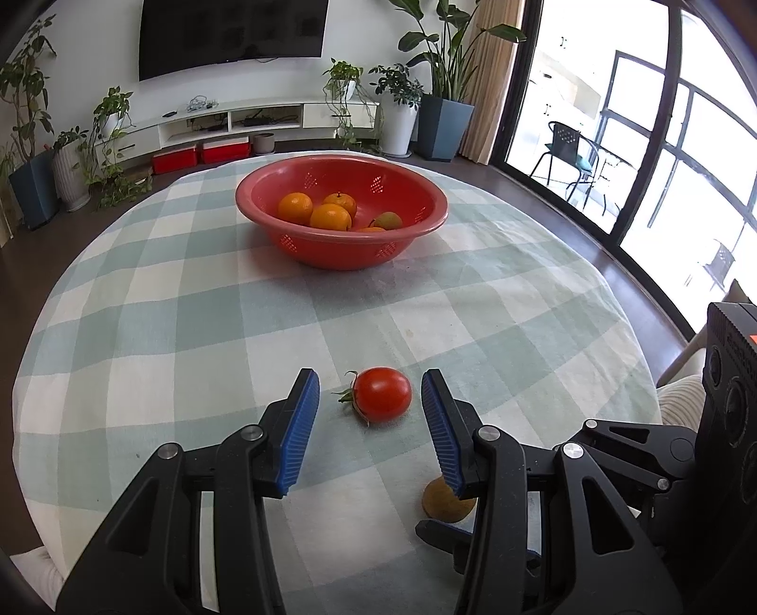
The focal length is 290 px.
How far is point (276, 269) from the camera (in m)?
0.240
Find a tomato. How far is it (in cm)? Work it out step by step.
Position in the image: (379, 393)
Opposite edges: (362, 417), (399, 372)
Size in pixels = √((399 - 362)² + (417 - 372)²) = 58 px
Actual size ≈ 3.1 cm
Depth = focal length · actual size / size in pixels = 290 · 3.1 / 58 = 15.5 cm
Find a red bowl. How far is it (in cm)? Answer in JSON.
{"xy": [382, 186], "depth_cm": 32.0}
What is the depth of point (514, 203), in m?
1.814
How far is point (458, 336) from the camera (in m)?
0.213
